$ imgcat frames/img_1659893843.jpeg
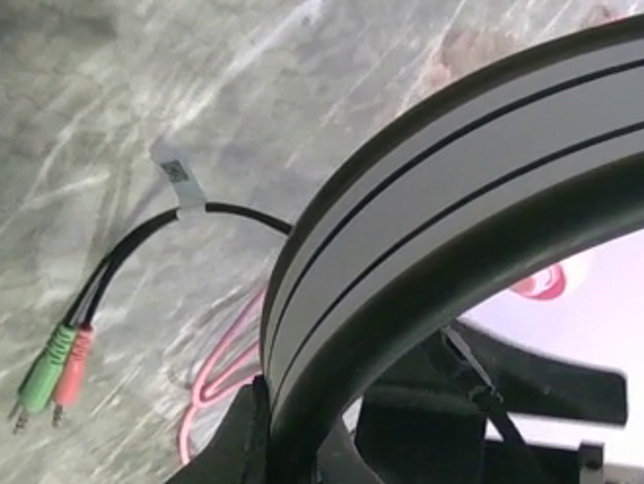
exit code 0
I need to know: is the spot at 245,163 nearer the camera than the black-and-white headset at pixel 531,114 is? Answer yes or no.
No.
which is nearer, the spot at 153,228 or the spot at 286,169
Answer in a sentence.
The spot at 153,228 is nearer the lens.
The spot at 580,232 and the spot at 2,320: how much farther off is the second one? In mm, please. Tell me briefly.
Roughly 146 millimeters farther from the camera.
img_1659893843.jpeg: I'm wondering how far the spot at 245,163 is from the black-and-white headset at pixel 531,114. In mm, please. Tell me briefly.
roughly 198 millimeters
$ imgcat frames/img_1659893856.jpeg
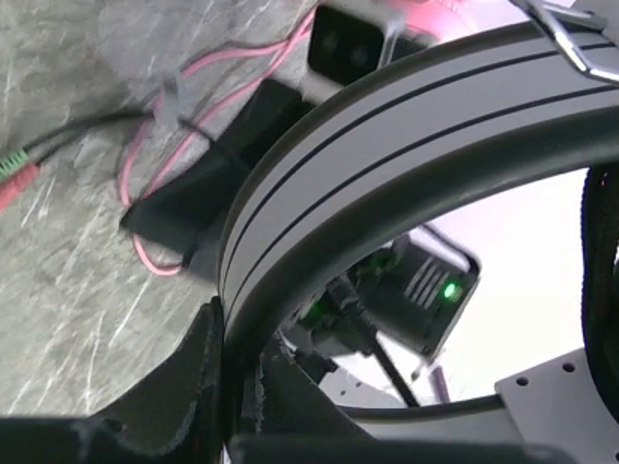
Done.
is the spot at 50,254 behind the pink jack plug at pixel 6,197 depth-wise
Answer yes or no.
Yes.
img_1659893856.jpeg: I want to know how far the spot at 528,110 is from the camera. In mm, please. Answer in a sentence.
That's 88 millimeters.
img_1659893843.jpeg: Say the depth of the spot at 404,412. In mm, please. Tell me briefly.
Roughly 289 millimeters from the viewpoint.
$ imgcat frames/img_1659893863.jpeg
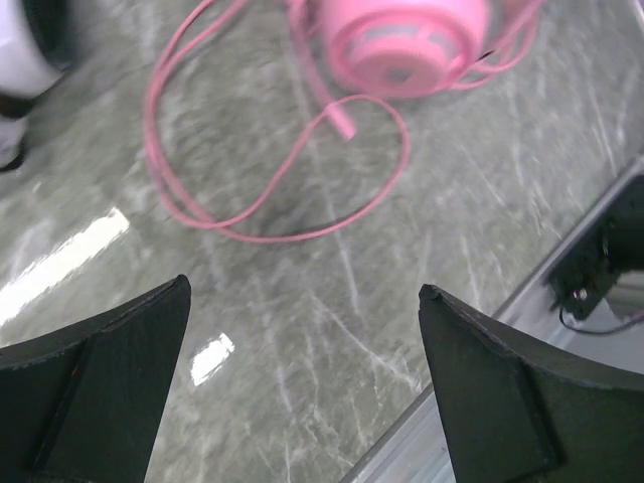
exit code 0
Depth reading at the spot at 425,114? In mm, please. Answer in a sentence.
I'd estimate 369 millimeters.
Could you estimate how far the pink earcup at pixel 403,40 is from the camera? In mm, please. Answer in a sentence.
That's 215 millimeters.
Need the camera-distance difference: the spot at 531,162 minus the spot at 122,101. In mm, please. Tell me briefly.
Around 137 millimeters, I think.
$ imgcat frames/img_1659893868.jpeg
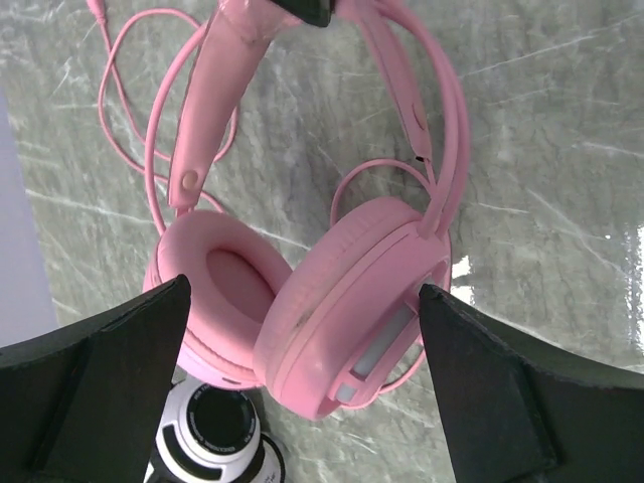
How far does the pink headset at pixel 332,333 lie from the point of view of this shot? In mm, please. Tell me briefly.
Depth: 147 millimeters.
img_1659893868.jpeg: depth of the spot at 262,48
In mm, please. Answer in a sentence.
Its depth is about 215 millimeters.
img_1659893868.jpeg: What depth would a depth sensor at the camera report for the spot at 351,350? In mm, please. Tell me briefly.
148 millimeters.
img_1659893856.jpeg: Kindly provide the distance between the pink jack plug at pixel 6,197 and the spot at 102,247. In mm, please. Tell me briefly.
Straight line: 103 millimeters.
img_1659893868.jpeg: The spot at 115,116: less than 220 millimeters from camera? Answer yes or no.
No.
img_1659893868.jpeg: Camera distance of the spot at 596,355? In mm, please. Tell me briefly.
Estimated at 255 millimeters.
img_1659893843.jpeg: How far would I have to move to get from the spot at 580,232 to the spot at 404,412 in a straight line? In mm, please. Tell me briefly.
Estimated: 215 millimeters.
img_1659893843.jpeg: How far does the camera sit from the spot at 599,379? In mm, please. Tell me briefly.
Maybe 283 millimeters.
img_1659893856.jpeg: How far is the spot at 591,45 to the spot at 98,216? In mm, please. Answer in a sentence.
The distance is about 297 millimeters.
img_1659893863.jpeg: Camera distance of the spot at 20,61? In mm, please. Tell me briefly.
Approximately 198 millimeters.
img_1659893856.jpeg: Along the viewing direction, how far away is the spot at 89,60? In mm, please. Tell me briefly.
Somewhere near 268 millimeters.
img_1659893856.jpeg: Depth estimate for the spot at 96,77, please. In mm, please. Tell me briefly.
Depth: 278 millimeters.
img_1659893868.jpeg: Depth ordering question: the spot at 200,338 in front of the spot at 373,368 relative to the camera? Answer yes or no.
No.
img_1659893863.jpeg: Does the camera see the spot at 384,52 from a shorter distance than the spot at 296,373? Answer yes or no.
Yes.
